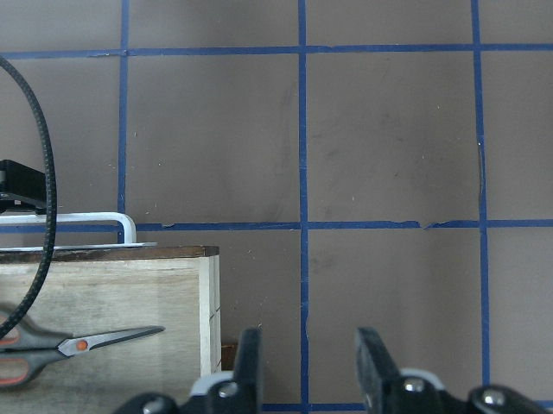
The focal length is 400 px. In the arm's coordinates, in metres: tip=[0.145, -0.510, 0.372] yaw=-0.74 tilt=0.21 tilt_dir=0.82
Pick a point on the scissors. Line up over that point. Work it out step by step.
Scissors: pixel (78, 346)
Spot straight below the gripper: (290, 280)
Gap right in the image ≈ -0.197 m
Gap up in the image ≈ -0.043 m
Image right, in the arm's axes = (cos(yaw), sin(yaw)) = (cos(-0.74), sin(-0.74)) = (0.738, -0.674)
Image up, in the arm's axes = (-sin(yaw), cos(yaw)) = (0.674, 0.738)
Move = gap right × image right + gap up × image up = -0.197 × (0.738, -0.674) + (-0.043) × (0.674, 0.738) = (-0.174, 0.101) m
Goal = tip + move = (0.145, -0.510) + (-0.174, 0.101) = (-0.029, -0.409) m
Length of the move = √((-0.174)² + 0.101²) = 0.201 m
Lined up before moving (within 0.02 m)? 0.201 ≥ 0.02, so no
